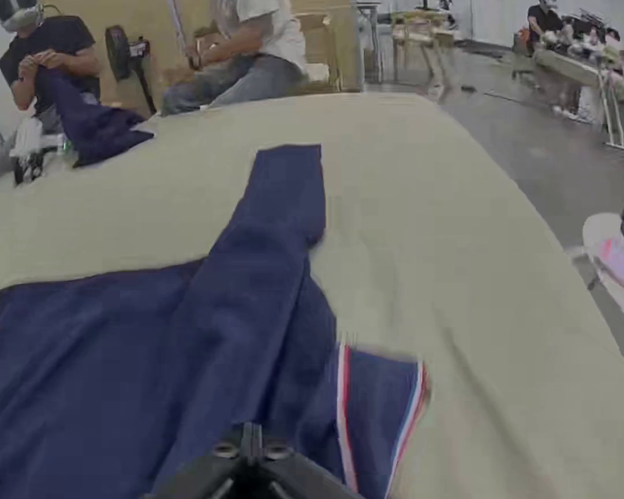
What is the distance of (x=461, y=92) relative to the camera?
269.6 cm

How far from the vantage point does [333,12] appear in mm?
1550

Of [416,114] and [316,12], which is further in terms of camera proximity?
[316,12]

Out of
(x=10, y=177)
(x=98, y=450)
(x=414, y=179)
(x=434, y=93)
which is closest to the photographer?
(x=98, y=450)

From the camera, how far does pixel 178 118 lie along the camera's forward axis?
903 mm

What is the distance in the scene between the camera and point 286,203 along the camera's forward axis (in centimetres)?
43.2

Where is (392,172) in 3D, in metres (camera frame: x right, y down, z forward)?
(0.130, -0.124, 0.516)

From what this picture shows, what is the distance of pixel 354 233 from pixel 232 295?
0.171 metres

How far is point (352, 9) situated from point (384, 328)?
188.8cm

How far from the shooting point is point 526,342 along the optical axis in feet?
0.879

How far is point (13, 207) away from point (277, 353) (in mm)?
886

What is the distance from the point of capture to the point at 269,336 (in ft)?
0.892

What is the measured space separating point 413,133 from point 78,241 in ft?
2.165

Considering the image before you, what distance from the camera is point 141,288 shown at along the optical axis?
32.9 centimetres

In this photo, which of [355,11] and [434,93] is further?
[434,93]

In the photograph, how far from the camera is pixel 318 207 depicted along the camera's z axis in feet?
1.385

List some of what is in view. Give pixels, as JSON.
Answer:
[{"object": "striped band", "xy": [343, 423]}]

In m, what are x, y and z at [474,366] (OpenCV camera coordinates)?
(0.145, 0.095, 0.256)
